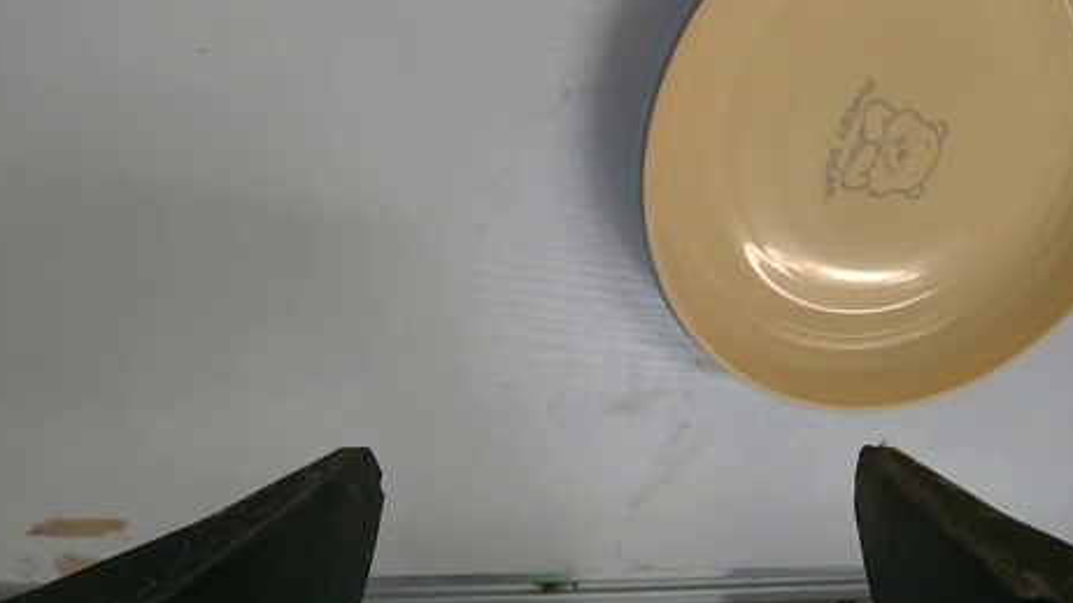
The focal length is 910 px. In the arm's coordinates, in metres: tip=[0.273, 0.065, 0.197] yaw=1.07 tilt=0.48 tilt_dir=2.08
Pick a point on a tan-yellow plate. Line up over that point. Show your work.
Tan-yellow plate: pixel (915, 115)
Spot straight below the gripper: (482, 166)
Offset right in the image ~ 0.159 m
Offset up in the image ~ 0.007 m
Image right, in the arm's axes = (cos(yaw), sin(yaw)) = (cos(1.07), sin(1.07)) = (0.480, 0.877)
Image up, in the arm's axes = (-sin(yaw), cos(yaw)) = (-0.877, 0.480)
Move = offset right * image right + offset up * image up = 0.159 * (0.480, 0.877) + 0.007 * (-0.877, 0.480) = (0.070, 0.143) m
Target = tip + move = (0.273, 0.065) + (0.070, 0.143) = (0.343, 0.208) m
Distance to move = sqrt(0.070**2 + 0.143**2) = 0.159 m
Already lined up (within 0.02 m)? 0.159 >= 0.02, so no
